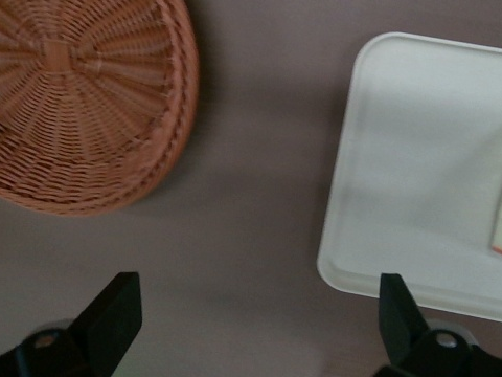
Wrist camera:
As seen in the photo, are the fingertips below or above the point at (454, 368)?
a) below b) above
b
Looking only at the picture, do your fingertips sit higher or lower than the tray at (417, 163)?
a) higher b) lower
b
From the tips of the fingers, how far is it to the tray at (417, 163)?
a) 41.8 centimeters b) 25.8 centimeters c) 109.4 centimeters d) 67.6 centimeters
b
